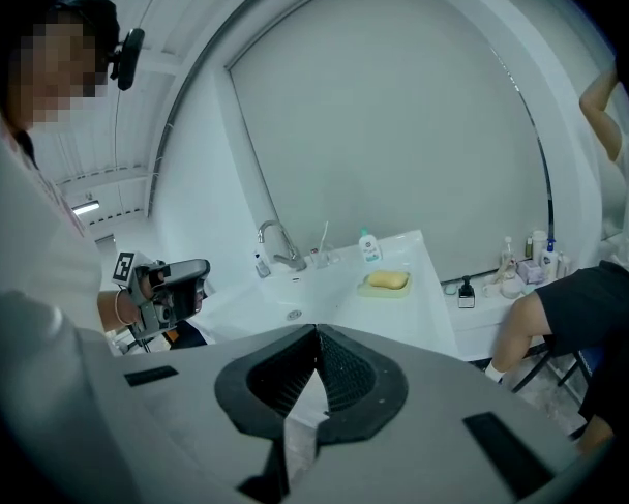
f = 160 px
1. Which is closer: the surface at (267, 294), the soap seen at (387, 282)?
soap seen at (387, 282)
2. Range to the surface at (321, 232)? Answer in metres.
0.898
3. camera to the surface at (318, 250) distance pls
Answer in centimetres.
59.8
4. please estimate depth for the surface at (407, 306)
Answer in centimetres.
24.0
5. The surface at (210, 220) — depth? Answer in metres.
1.132
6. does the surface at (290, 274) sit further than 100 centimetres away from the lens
no
